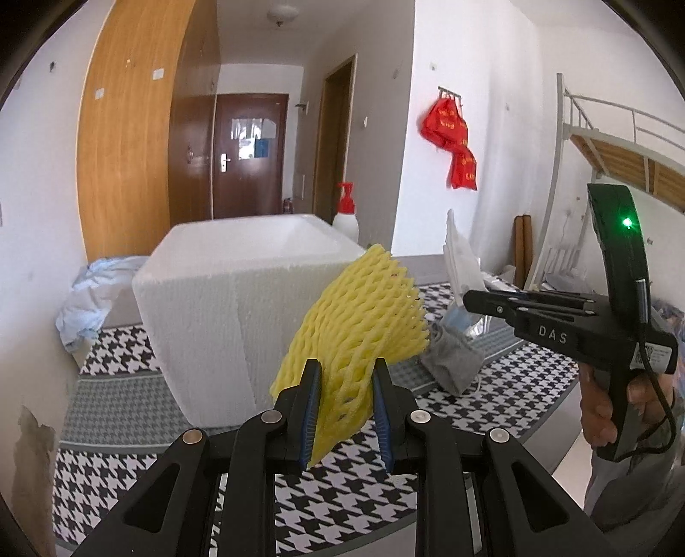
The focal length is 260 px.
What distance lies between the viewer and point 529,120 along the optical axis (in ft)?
4.92

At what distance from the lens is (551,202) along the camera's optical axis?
1.08m

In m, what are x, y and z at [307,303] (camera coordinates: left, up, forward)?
(0.027, -0.004, 0.188)

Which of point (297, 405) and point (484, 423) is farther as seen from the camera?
point (484, 423)

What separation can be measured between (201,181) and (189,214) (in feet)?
2.83

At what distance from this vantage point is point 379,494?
0.18 metres

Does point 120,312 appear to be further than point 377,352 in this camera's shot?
Yes

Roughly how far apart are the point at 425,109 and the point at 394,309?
161.6 centimetres

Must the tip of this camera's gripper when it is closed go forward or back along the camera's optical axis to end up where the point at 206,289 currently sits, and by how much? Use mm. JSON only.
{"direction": "forward", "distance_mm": 22}

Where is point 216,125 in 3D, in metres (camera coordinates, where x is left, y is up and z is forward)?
(1.743, 2.359, 2.717)

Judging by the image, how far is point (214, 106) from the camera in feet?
8.38

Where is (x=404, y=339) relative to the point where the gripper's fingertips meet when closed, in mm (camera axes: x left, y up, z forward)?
(-31, 14, 1)

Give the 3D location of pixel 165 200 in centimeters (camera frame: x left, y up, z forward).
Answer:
(90.0, 49.3, 103.9)

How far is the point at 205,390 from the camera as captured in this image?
18.8 centimetres

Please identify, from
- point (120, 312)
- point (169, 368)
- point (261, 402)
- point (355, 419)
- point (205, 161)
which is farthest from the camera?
point (205, 161)

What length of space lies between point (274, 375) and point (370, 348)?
0.407 feet

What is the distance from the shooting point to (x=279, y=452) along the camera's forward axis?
0.217ft

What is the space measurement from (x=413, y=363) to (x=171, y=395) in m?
0.30

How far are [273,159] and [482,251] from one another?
9.842ft

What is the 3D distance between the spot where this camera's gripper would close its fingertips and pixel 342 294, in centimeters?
3.7

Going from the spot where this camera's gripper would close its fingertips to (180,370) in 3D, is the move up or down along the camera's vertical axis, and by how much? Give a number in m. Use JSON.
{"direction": "down", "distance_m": 0.021}

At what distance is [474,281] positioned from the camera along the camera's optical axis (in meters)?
0.22

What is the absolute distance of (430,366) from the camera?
1.010ft

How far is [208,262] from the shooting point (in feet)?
0.53

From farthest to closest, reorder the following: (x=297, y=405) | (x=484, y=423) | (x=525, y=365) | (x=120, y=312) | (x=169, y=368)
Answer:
1. (x=120, y=312)
2. (x=525, y=365)
3. (x=484, y=423)
4. (x=169, y=368)
5. (x=297, y=405)

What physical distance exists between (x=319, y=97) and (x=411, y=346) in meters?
3.18

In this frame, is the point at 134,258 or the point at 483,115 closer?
the point at 134,258
